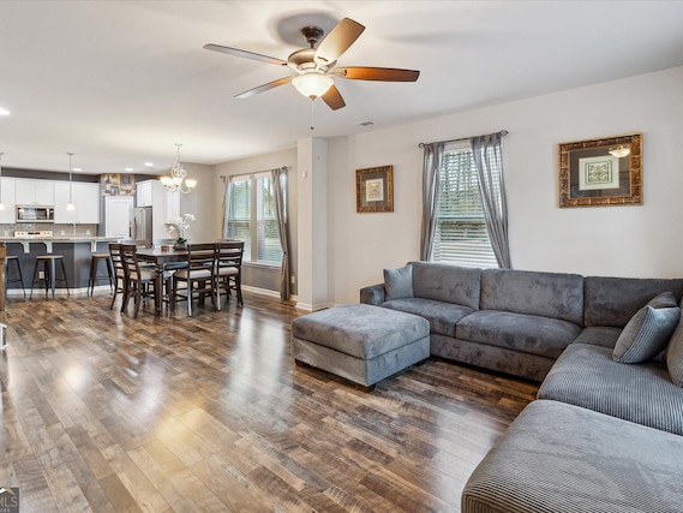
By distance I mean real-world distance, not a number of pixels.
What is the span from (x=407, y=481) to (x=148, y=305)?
537 centimetres

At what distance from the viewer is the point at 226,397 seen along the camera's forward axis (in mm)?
2908

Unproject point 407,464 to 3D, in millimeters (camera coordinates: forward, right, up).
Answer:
(2119, 350, -1107)

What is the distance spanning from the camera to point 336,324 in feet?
10.8

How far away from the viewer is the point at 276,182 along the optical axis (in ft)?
22.3

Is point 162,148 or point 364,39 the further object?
point 162,148

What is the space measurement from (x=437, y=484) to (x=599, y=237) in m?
2.98

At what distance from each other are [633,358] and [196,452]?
2.59 metres

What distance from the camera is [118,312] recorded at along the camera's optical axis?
5.58m

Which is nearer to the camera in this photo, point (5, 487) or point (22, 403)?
point (5, 487)

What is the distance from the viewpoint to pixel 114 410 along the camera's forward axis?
265cm

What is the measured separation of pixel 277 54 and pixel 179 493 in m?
2.97

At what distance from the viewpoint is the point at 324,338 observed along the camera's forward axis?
3.27 meters

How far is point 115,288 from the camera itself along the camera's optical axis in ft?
20.0

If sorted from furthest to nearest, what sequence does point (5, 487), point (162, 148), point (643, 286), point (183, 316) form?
point (162, 148), point (183, 316), point (643, 286), point (5, 487)

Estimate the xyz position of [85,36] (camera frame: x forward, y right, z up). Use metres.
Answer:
(2.64, -1.76, 1.51)

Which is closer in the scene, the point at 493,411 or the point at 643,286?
the point at 493,411

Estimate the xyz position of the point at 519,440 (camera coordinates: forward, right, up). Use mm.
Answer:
(1559, 688, -713)

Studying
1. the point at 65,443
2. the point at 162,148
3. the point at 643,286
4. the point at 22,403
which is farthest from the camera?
the point at 162,148

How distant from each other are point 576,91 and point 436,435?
3.47 meters

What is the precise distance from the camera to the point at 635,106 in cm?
359

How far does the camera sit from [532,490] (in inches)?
49.2

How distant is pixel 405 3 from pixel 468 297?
9.16 ft
